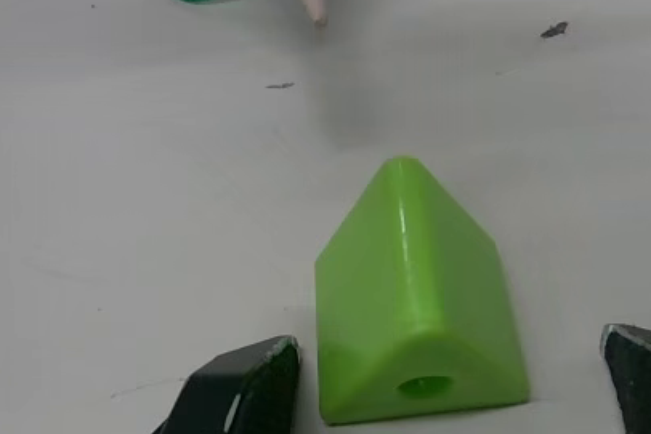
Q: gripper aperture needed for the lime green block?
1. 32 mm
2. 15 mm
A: 1.
